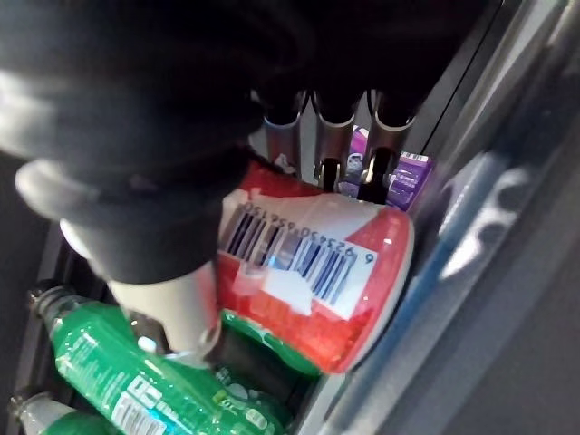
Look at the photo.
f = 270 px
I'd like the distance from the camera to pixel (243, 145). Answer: 6.4 cm
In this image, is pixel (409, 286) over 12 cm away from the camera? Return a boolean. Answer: false
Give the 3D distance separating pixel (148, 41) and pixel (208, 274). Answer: 5.6 cm
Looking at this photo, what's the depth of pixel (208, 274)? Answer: 7.8 cm
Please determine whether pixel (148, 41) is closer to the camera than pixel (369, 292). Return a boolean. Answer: true
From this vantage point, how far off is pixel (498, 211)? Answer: 6.3 cm
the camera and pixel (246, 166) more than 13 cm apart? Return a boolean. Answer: false
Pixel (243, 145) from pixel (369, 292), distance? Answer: 5.5 cm
